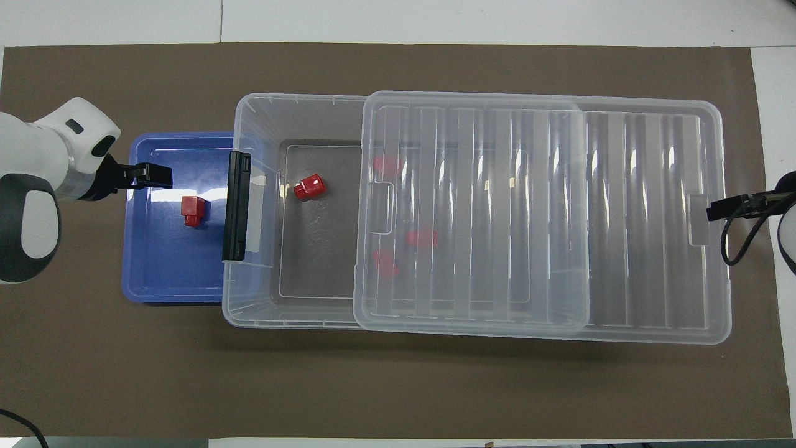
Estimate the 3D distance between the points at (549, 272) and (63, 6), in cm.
113.5
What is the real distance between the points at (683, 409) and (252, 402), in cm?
82.7
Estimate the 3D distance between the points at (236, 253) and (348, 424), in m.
0.395
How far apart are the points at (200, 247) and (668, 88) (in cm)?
101.0
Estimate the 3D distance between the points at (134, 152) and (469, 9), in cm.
75.2
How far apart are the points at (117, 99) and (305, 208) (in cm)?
45.7
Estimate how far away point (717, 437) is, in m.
0.810
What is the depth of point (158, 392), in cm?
81.5
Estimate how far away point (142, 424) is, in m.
0.809
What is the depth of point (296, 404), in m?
0.815
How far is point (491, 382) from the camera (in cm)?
81.8
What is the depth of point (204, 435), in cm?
80.9
